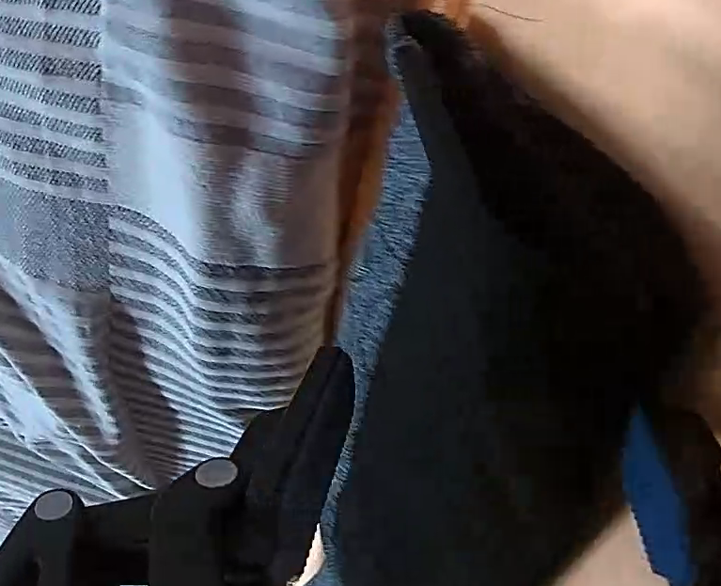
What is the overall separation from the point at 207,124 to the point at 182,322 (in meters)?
0.11

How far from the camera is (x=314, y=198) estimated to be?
0.22 metres

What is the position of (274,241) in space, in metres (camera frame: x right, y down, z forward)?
(-0.034, -0.020, 0.229)

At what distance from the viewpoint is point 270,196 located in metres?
0.22

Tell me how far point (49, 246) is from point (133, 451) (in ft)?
0.61

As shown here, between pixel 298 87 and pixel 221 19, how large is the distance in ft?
0.12

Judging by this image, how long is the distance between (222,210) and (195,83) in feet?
0.17

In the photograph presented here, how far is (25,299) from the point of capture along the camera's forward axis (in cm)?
30.0

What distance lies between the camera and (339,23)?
0.581 feet

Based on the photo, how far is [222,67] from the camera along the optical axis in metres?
0.19

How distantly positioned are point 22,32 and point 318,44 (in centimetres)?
13.0

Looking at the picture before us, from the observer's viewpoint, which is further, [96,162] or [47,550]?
[96,162]

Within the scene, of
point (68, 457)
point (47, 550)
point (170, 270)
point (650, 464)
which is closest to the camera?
point (47, 550)

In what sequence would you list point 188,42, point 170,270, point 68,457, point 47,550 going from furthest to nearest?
1. point 68,457
2. point 170,270
3. point 188,42
4. point 47,550

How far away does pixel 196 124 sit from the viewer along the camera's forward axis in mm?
203

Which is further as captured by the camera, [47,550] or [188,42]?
[188,42]

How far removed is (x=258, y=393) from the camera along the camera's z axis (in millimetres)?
292

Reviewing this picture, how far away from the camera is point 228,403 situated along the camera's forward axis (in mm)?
307

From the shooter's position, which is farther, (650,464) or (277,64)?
(277,64)

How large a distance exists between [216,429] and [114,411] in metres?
0.07

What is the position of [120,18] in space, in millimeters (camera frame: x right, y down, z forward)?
(-92, -94, 183)

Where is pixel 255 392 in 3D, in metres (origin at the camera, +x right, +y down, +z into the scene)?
(-0.055, 0.051, 0.292)

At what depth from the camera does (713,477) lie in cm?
7.2
